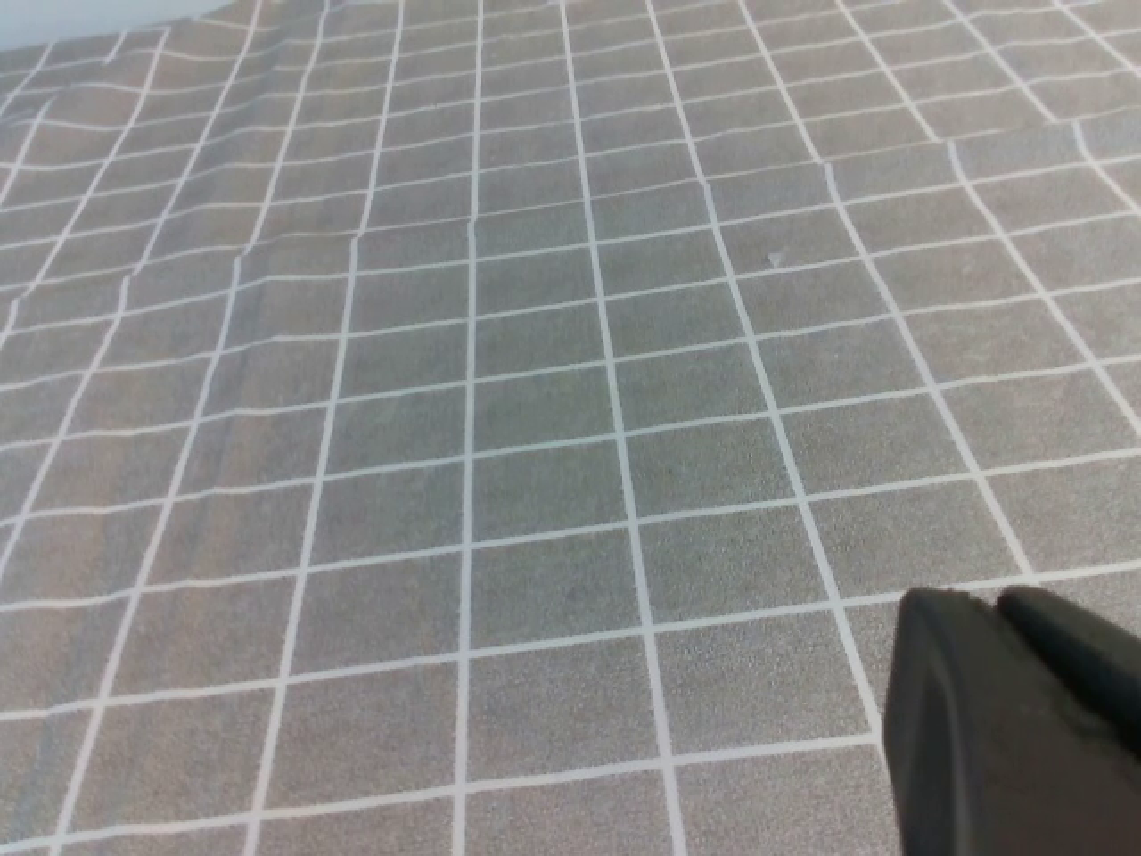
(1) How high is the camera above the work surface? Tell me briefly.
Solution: The camera is at 220 millimeters.
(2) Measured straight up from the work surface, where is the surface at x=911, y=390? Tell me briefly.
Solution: Its height is 0 millimeters.
